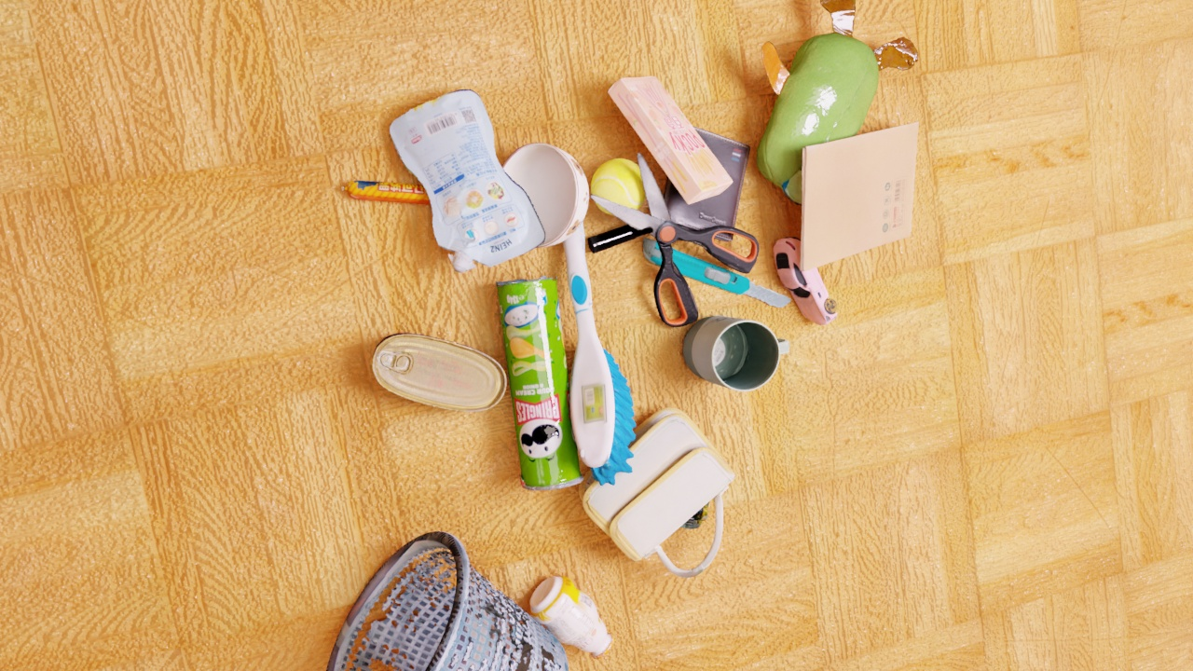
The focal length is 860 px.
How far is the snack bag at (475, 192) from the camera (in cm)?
92.3
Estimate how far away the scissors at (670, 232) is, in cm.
99.0
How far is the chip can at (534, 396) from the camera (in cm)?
96.4
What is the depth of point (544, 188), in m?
0.919
